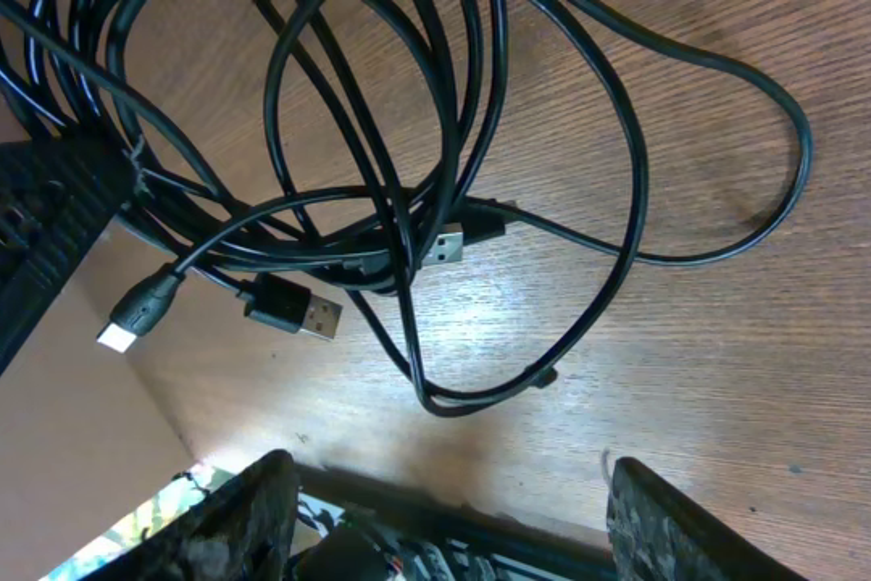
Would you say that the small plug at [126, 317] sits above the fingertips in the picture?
yes
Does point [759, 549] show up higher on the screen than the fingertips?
no
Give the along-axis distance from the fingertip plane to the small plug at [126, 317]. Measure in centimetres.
6.2cm
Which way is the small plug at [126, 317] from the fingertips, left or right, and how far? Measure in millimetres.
96mm left
